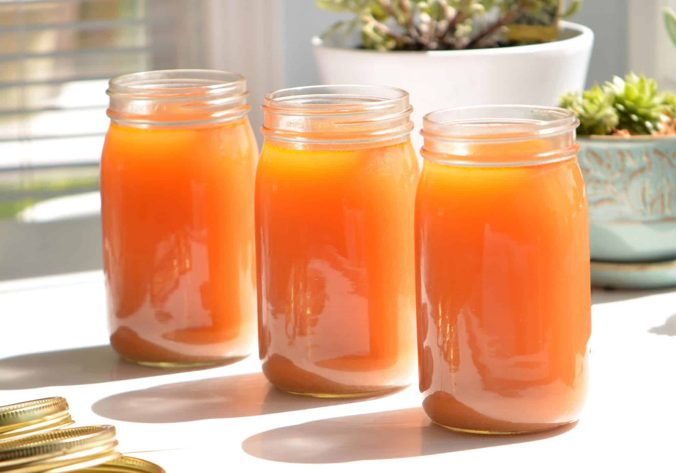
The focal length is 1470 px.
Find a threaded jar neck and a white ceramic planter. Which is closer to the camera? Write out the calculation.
Threaded jar neck: at (499, 136), depth ≈ 78.9 cm
White ceramic planter: at (466, 72), depth ≈ 117.8 cm
Depths: 78.9 < 117.8
Closer: threaded jar neck
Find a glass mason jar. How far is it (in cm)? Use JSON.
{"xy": [502, 270], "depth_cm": 78.6}
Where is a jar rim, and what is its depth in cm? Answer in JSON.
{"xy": [497, 123], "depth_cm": 83.4}
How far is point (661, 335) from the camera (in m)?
0.979
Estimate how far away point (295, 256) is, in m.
0.863
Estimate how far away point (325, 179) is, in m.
0.851
